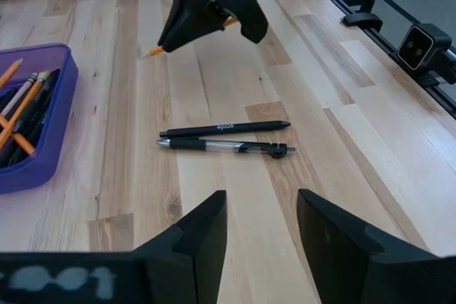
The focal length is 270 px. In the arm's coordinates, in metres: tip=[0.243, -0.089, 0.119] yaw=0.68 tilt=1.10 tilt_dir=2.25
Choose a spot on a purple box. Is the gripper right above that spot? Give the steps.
Purple box: pixel (47, 57)
Spot straight below the gripper: (253, 297)
Error right in the image ~ -0.269 m
Error up in the image ~ 0.280 m
Image right, in the arm's axes = (cos(yaw), sin(yaw)) = (cos(0.68), sin(0.68)) = (0.778, 0.629)
Image up, in the arm's axes = (-sin(yaw), cos(yaw)) = (-0.629, 0.778)
Move = error right * image right + error up * image up = -0.269 * (0.778, 0.629) + 0.280 * (-0.629, 0.778) = (-0.385, 0.049) m
Goal = tip + move = (0.243, -0.089) + (-0.385, 0.049) = (-0.142, -0.040) m
Length of the move = sqrt((-0.385)**2 + 0.049**2) = 0.388 m
Lined up (within 0.02 m)? 0.388 >= 0.02, so no
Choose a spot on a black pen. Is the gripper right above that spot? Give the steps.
Black pen: pixel (267, 126)
Spot straight below the gripper: (253, 297)
Error right in the image ~ 0.020 m
Error up in the image ~ 0.171 m
Image right, in the arm's axes = (cos(yaw), sin(yaw)) = (cos(0.68), sin(0.68)) = (0.778, 0.629)
Image up, in the arm's axes = (-sin(yaw), cos(yaw)) = (-0.629, 0.778)
Move = error right * image right + error up * image up = 0.020 * (0.778, 0.629) + 0.171 * (-0.629, 0.778) = (-0.092, 0.146) m
Goal = tip + move = (0.243, -0.089) + (-0.092, 0.146) = (0.151, 0.057) m
Length of the move = sqrt((-0.092)**2 + 0.146**2) = 0.173 m
Lined up (within 0.02 m)? 0.173 >= 0.02, so no
